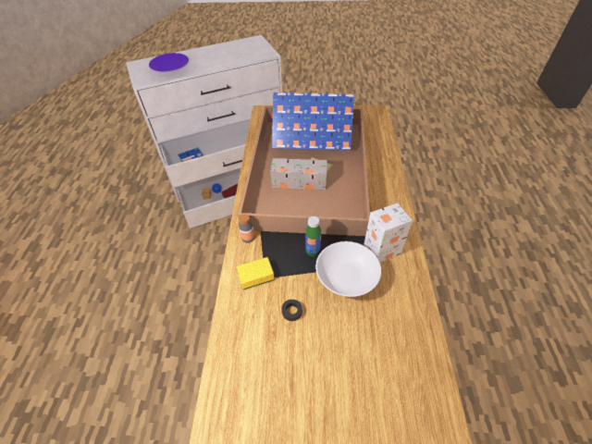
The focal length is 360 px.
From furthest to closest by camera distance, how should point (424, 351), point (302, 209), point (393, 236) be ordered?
point (302, 209), point (393, 236), point (424, 351)

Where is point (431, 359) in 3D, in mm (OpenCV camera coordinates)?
(331, 335, 873)

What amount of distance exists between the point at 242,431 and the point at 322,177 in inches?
30.30

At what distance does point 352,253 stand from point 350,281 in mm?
87

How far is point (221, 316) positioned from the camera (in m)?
0.957

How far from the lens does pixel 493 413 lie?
61.10 inches

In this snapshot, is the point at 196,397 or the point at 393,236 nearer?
the point at 393,236

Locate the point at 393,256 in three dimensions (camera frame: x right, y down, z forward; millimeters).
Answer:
(290, 103, 1064)

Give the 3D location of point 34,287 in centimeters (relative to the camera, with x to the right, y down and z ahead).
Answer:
(-146.9, 36.7, 201.2)

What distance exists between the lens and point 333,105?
4.294ft

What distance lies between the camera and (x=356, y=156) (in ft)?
4.482

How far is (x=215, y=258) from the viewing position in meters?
2.111

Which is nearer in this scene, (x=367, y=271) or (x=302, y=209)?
(x=367, y=271)

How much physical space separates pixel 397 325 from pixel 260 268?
0.396 meters

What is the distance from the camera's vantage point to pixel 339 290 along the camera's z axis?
0.986m

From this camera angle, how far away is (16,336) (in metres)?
1.828

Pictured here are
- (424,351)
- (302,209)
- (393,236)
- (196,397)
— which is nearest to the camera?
(424,351)

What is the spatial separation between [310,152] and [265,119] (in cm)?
24.1

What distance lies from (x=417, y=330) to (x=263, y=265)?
1.457 ft

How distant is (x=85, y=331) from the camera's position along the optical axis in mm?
1836

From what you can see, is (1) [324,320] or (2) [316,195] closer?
(1) [324,320]

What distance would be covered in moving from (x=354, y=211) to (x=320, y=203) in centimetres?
11.9

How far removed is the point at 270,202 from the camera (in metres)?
1.222
